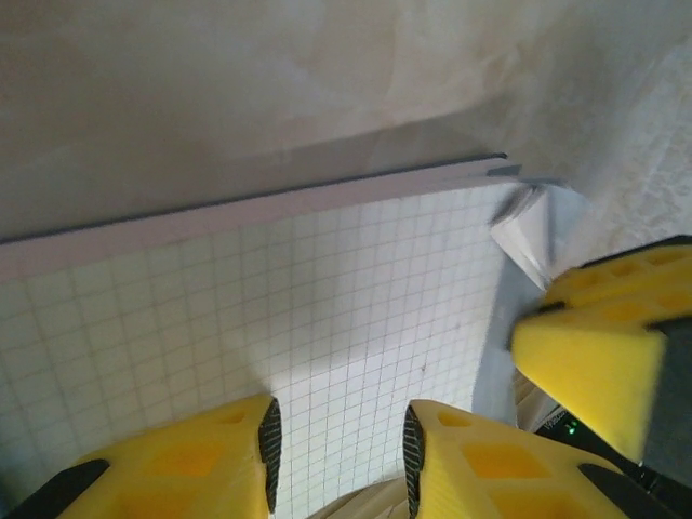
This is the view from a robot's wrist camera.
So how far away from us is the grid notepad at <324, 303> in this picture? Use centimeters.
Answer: About 10.6 cm from the camera.
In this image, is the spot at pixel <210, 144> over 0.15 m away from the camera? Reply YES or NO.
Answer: NO
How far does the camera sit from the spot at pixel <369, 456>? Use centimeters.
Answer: The depth is 14.4 cm.
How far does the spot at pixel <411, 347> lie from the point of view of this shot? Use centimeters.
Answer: Around 13.4 cm.
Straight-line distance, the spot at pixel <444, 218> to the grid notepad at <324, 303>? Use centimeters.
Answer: About 4.2 cm, straight-line.
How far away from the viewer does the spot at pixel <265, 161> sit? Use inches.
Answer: About 3.2 in from the camera.
